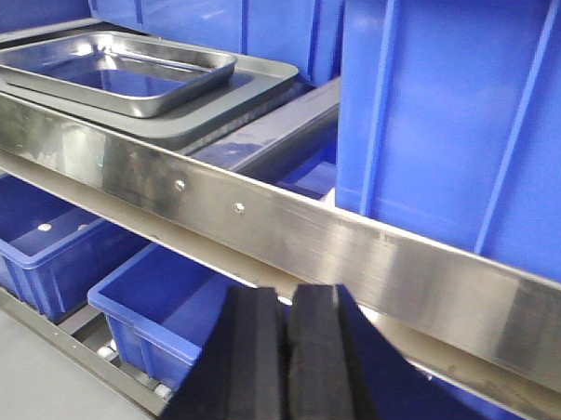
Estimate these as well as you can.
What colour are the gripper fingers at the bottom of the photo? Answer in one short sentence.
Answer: The gripper fingers are black.
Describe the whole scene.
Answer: A shiny metal structure runs diagonally across the view, with a shallow metal tray resting on a flat grey piece at the upper left. Open blue bins sit below it, and large upright blue surfaces stand behind it. Dark gripper fingers reach in from the bottom of the photo.
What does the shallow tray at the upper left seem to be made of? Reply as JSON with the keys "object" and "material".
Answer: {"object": "shallow tray", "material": "metal"}
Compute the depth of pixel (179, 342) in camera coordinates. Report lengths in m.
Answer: approximately 0.735 meters
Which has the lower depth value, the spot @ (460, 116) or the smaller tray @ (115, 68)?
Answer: the spot @ (460, 116)
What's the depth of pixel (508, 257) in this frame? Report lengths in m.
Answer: approximately 0.258 meters
